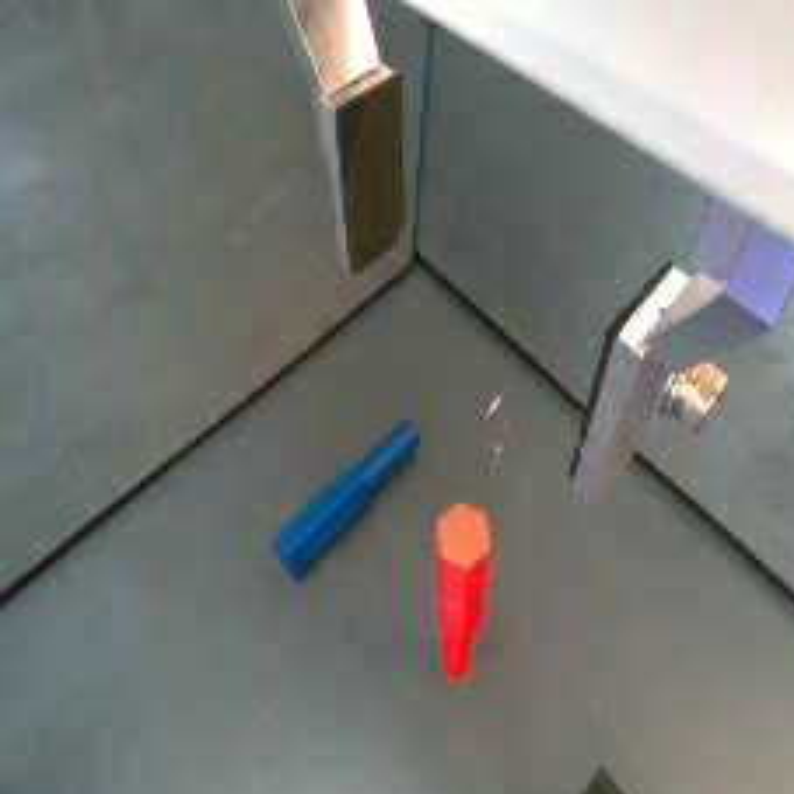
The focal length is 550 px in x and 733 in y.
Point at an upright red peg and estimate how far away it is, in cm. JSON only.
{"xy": [463, 592], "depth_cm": 22.0}
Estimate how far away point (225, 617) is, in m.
0.304
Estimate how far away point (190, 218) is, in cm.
34.4
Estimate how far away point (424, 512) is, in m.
0.336
